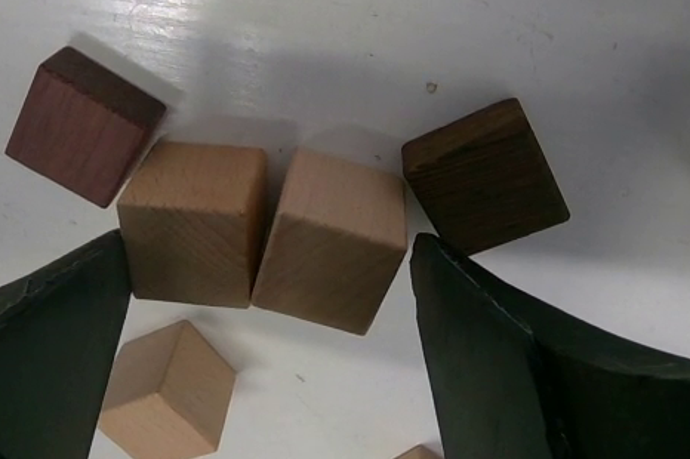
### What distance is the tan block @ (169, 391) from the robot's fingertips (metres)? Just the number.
0.059

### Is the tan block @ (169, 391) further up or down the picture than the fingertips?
down

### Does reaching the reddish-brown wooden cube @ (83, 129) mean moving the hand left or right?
left

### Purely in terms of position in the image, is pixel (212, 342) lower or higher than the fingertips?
lower

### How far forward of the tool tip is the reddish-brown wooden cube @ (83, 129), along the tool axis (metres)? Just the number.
0.016

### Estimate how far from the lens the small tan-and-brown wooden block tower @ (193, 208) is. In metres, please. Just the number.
0.130

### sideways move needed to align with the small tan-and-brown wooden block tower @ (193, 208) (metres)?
left 0.017

